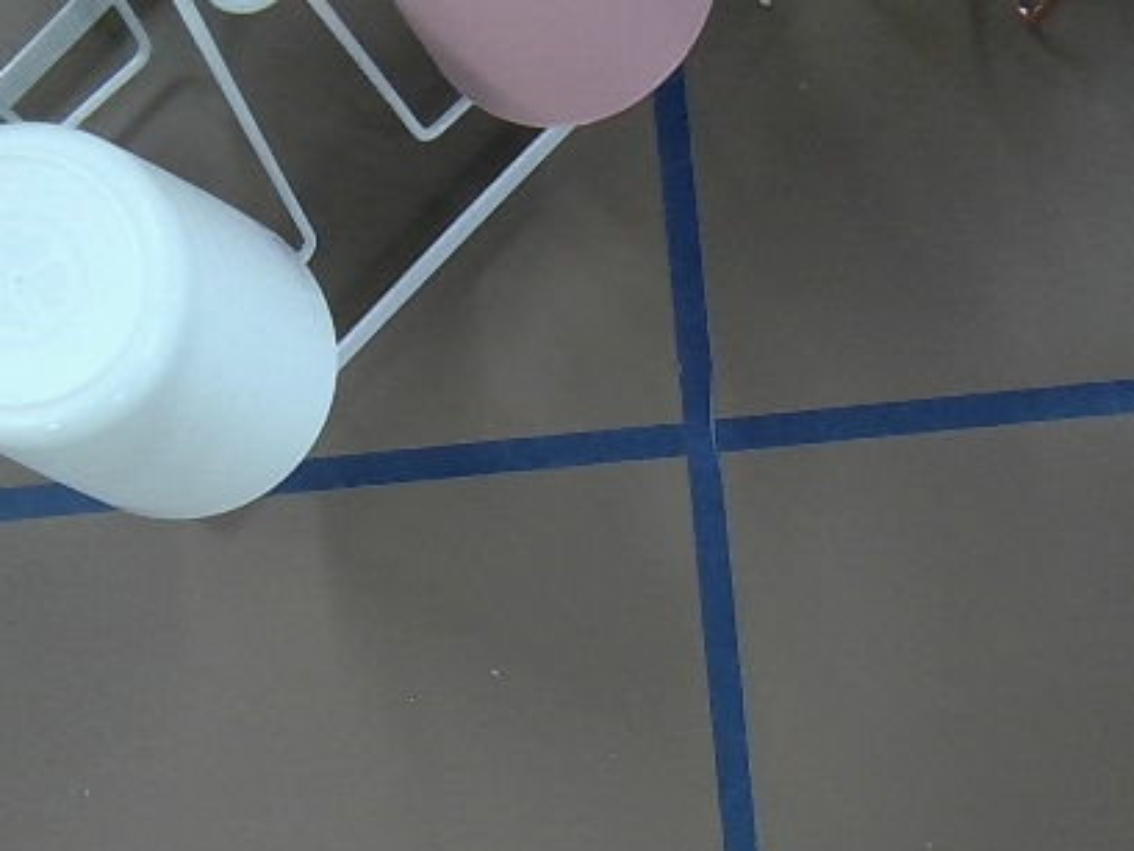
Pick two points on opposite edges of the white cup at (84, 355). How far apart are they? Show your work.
True span ≈ 6.0 cm
Endpoints: (29, 467), (173, 179)
Span in the image = √((173 - 29)² + (467 - 179)²) = 322 px
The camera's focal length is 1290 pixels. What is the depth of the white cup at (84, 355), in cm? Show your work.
Distance from the camera = focal length · true span / span in the image = 1290 · 6.0 / 322 = 24.0 cm
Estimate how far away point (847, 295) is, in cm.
37.6
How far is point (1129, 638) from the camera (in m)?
0.372
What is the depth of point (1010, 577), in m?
0.373
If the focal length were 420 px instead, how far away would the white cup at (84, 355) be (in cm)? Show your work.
Distance from the camera = focal length · true span / span in the image = 420 · 6.0 / 322 = 7.8 cm
